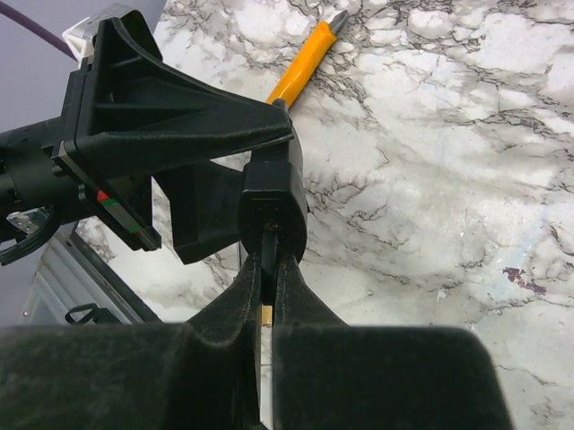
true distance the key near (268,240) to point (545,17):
9.9 inches.
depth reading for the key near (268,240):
5.8 inches.
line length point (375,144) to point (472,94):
3.1 inches.
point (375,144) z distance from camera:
11.4 inches.
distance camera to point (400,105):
11.2 inches.
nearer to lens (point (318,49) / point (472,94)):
Point (472,94).
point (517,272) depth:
8.8 inches.
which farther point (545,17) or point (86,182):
Point (545,17).
